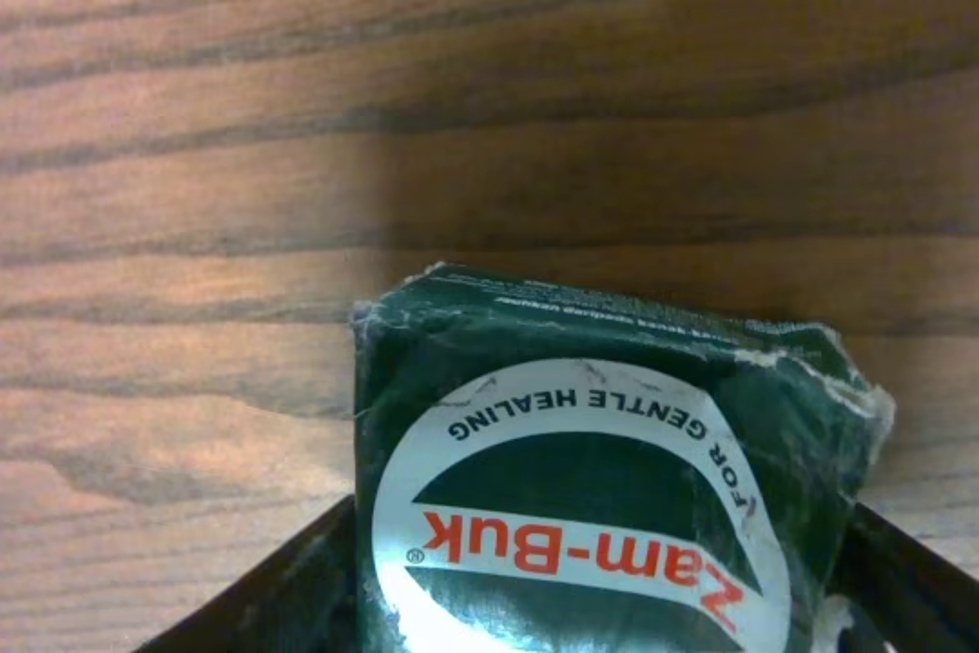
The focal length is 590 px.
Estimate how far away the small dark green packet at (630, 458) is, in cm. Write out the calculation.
Physical size ≈ 6.3 cm
Endpoints: (356, 458), (874, 458)
Apparent size = 874 − 356 = 518 px
Depth = focal length × physical size ÷ apparent size = 590 × 6.3 ÷ 518 = 7.2 cm
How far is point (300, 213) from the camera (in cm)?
9.3
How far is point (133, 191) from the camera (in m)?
0.095
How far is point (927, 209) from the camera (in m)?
0.083
